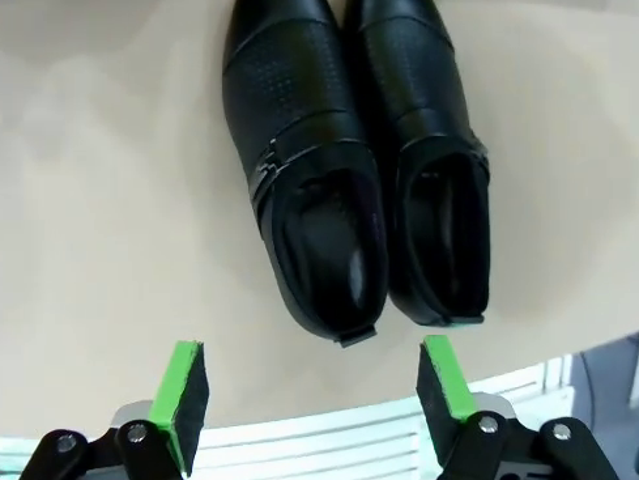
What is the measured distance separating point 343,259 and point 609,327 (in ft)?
1.101

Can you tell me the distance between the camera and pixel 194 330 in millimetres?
359

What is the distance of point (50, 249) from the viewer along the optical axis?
0.329 m

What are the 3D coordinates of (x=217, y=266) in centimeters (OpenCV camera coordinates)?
(-7.7, 2.0, 35.3)

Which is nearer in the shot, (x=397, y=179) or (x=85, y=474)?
(x=85, y=474)

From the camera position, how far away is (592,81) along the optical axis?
1.238 feet

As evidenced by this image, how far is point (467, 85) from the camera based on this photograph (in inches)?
14.12

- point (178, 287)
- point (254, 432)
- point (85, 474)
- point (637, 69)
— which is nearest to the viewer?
point (85, 474)

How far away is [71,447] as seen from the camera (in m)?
0.098

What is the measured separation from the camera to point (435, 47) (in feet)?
0.989

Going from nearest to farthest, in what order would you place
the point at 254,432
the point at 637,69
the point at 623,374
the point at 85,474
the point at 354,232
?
the point at 85,474
the point at 354,232
the point at 637,69
the point at 254,432
the point at 623,374

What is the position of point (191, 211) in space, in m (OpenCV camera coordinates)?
(-0.095, -0.021, 0.342)

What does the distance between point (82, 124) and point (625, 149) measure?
0.486m

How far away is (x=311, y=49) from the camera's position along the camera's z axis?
28.4cm

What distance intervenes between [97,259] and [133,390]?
11.3cm

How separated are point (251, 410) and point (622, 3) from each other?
52.9 centimetres

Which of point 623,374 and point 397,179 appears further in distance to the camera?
point 623,374

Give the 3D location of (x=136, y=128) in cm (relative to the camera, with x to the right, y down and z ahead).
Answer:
(-13.5, -8.1, 32.5)

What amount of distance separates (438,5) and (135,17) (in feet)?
0.780

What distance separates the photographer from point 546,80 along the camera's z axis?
0.369 meters

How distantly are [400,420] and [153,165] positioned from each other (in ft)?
1.409

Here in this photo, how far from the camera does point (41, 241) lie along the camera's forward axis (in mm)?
326

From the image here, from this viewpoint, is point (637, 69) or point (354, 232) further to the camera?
point (637, 69)
